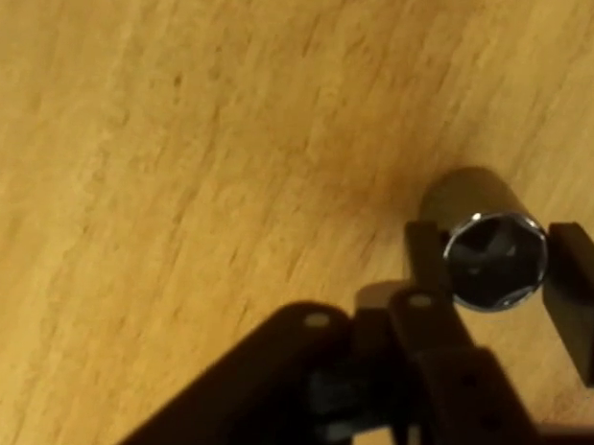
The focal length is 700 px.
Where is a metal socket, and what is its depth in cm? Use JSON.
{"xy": [478, 203], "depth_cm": 16.3}
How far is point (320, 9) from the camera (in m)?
0.160
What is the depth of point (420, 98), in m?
0.171
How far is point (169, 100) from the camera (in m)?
0.163
